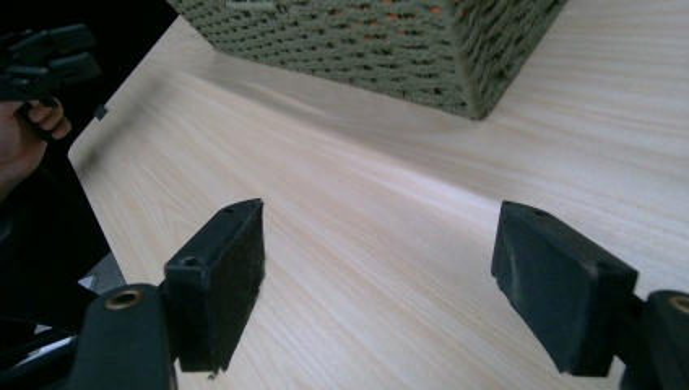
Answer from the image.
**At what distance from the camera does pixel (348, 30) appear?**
21.6 centimetres

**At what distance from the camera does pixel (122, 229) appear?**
36.9 centimetres

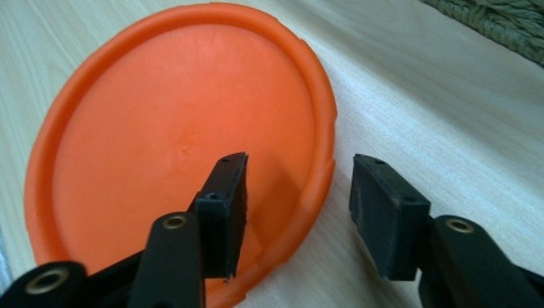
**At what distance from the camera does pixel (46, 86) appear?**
19.3 centimetres

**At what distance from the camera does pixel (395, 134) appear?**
11.9 centimetres

